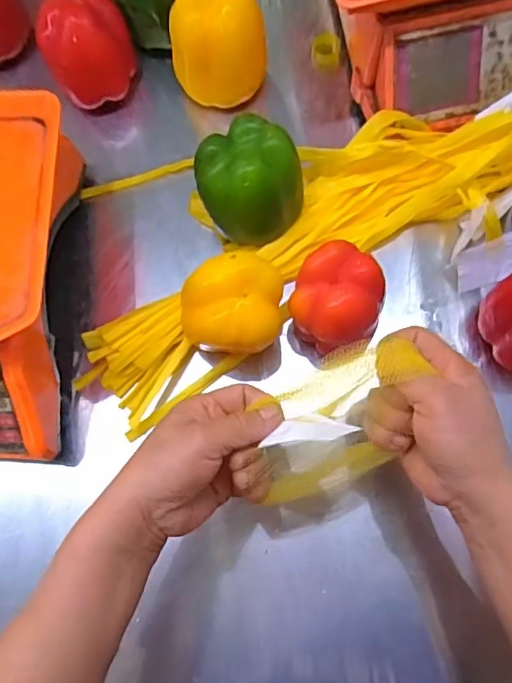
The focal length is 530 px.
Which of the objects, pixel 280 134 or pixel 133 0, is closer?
pixel 280 134

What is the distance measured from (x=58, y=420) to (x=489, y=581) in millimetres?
373

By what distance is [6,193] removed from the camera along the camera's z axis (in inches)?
17.06

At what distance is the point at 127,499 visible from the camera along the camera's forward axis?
12.65 inches

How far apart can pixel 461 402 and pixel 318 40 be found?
17.25 inches

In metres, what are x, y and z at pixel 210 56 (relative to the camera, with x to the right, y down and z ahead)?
(-0.041, -0.249, 0.519)

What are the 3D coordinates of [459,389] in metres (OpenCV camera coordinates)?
(0.125, 0.031, 0.330)

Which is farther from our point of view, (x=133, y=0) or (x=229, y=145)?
(x=133, y=0)

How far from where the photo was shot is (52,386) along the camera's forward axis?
473 mm

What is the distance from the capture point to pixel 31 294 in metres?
0.40

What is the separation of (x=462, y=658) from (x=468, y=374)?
358 mm

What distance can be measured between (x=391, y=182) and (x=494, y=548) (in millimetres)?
337

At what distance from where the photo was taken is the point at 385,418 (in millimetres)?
369

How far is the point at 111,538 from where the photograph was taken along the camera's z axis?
1.040 feet

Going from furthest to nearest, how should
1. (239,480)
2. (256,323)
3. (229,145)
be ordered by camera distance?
(229,145) → (256,323) → (239,480)

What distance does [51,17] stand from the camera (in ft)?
1.75

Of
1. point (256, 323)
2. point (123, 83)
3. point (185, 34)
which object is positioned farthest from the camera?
point (123, 83)

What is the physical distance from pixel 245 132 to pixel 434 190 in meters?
0.17

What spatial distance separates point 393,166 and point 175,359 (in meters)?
0.27

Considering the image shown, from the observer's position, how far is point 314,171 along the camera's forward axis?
0.54m

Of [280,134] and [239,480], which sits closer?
[239,480]

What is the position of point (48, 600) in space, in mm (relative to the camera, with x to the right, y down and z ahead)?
(-126, 157, 303)

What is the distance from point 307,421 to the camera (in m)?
0.35
